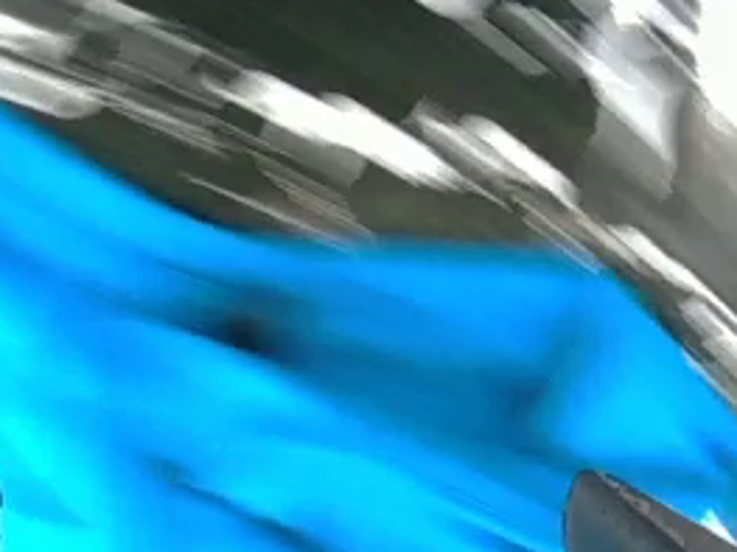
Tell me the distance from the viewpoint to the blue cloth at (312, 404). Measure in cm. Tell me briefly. Looks like 24.5 centimeters.
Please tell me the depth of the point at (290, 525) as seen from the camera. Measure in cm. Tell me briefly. The camera is 25.6 centimeters from the point at (290, 525).
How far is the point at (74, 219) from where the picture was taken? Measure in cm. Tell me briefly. The point at (74, 219) sits about 24.1 centimeters away.
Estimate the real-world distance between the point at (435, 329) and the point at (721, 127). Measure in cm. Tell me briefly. Close to 6.9 centimeters.
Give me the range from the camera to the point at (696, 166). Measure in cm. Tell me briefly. Roughly 21.7 centimeters from the viewpoint.
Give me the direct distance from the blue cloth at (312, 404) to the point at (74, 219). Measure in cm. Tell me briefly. About 6.7 centimeters.
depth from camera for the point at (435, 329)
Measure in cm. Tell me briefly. Estimated at 23.5 centimeters.
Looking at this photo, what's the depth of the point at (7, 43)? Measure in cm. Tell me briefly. It's about 23.2 centimeters away.
